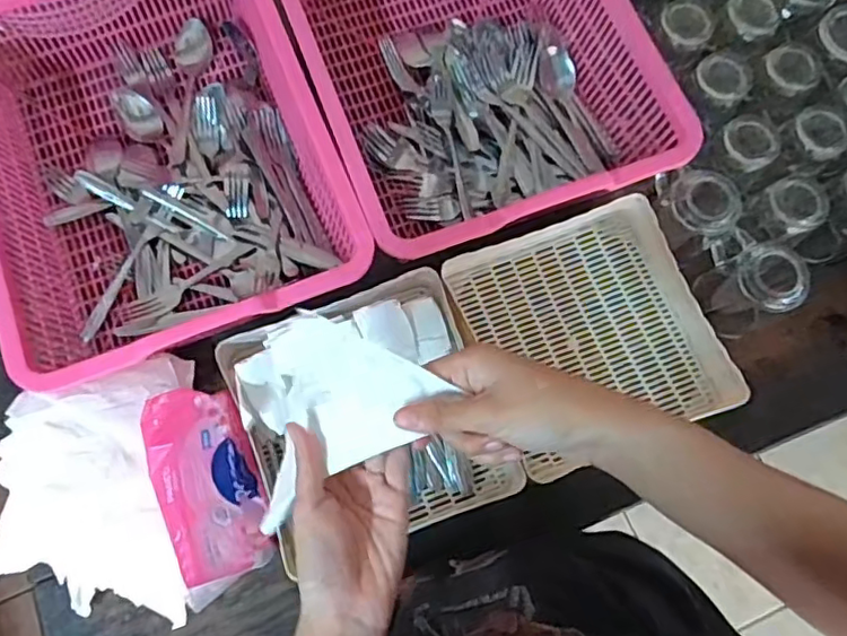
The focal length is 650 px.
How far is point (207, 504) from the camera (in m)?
0.513
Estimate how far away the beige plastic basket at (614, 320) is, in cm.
60.9
